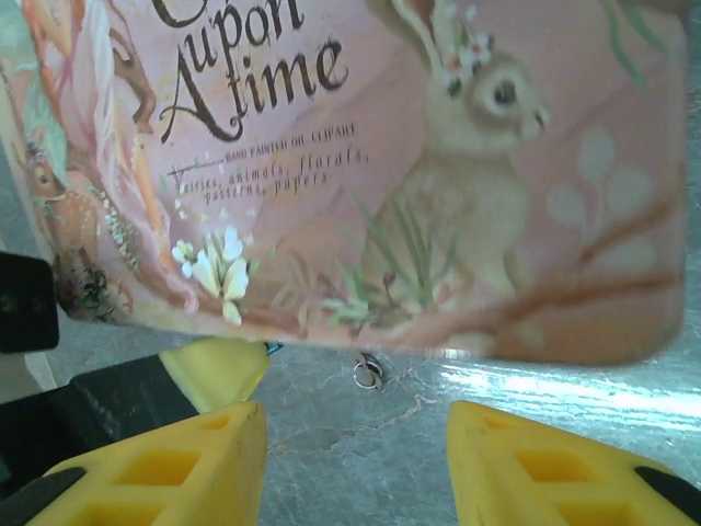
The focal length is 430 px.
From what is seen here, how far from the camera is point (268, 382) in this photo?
10.92 inches

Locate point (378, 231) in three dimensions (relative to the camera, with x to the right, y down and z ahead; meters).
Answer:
(0.006, -0.007, 0.102)

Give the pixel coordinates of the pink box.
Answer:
(438, 164)

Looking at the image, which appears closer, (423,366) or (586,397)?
(586,397)

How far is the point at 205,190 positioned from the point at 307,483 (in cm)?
23.6

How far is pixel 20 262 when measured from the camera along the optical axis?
0.18 meters

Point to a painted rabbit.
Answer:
(460, 208)

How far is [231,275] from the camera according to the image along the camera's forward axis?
0.13 metres

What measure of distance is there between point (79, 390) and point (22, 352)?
0.135 ft

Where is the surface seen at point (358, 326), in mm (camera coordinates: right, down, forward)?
(1, 17, 112)

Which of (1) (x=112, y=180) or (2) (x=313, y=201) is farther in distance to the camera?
(1) (x=112, y=180)

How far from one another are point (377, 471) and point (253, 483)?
0.614ft

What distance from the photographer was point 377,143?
9.5 centimetres

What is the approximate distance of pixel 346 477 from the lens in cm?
26.5

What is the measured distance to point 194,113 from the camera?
0.12 meters

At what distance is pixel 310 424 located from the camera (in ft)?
0.88

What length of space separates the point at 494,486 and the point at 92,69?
0.16 m

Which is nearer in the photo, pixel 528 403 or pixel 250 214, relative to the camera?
pixel 250 214

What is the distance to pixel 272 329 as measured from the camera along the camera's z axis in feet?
0.42
